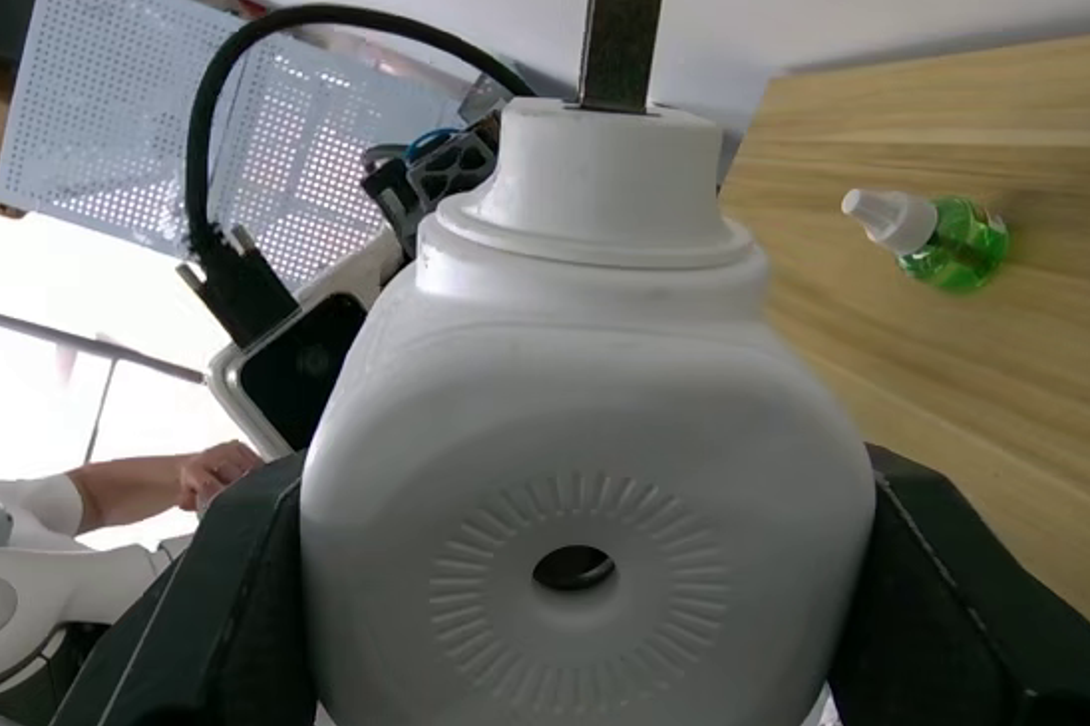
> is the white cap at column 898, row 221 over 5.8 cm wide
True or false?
False
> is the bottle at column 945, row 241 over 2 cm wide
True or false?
True
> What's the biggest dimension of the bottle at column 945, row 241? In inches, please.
3.2
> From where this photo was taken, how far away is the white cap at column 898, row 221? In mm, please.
379
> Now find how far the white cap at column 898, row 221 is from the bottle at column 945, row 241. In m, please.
0.026
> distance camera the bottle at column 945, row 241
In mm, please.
379
